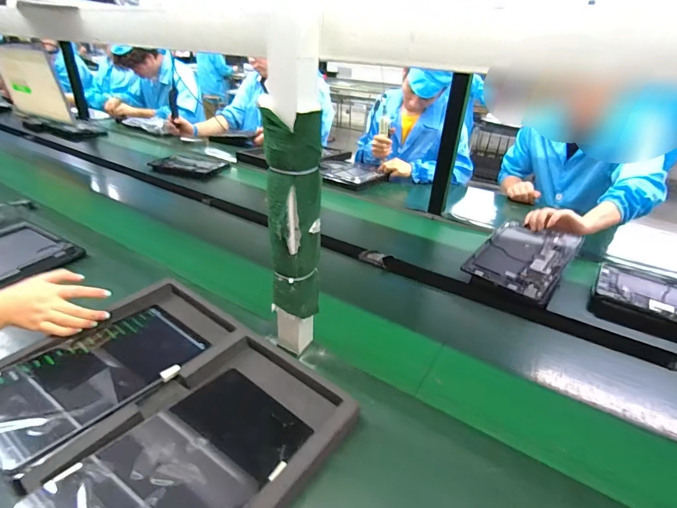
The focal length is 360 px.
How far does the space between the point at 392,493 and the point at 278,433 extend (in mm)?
243

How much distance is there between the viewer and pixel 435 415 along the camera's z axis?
49.6 centimetres

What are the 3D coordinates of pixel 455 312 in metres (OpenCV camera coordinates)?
(0.295, 0.146, 0.913)

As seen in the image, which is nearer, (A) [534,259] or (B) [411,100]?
(A) [534,259]

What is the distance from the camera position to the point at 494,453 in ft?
1.458

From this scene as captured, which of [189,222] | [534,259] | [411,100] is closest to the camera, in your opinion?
[534,259]

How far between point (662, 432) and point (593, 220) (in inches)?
20.64

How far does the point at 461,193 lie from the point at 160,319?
115.8 centimetres

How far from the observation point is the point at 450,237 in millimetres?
1035

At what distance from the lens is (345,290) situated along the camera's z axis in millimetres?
1139

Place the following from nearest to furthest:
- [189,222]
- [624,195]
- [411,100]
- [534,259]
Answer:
1. [534,259]
2. [624,195]
3. [411,100]
4. [189,222]

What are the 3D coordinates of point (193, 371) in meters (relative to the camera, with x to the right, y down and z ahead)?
(-0.202, 0.163, 0.504)

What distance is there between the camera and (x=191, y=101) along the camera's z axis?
2.009 m

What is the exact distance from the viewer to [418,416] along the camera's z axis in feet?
1.620

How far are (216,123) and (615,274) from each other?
1788 mm

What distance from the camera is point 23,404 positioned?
1.437ft

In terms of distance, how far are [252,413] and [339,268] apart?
0.610 meters

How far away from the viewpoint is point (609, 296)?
0.726m

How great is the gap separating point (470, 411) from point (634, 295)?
0.466 metres

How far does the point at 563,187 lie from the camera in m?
1.219

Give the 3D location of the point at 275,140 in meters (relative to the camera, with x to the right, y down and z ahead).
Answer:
(-0.070, -0.126, 0.403)

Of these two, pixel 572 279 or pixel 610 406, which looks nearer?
pixel 610 406
